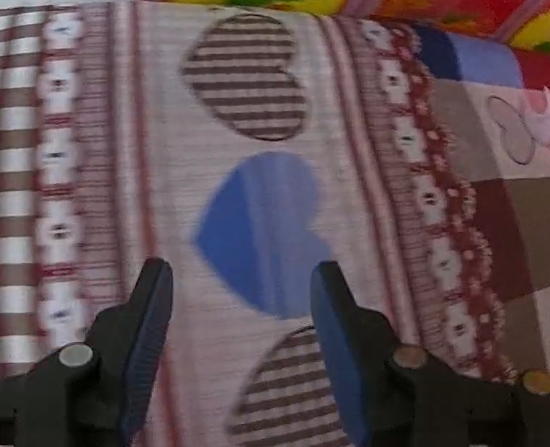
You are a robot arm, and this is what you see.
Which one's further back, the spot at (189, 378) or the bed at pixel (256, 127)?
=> the bed at pixel (256, 127)
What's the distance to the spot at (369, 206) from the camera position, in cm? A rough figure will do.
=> 24 cm
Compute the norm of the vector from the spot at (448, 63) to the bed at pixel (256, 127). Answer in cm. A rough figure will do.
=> 16 cm
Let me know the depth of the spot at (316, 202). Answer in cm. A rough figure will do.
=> 23 cm
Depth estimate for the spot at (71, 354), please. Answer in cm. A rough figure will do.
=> 8 cm
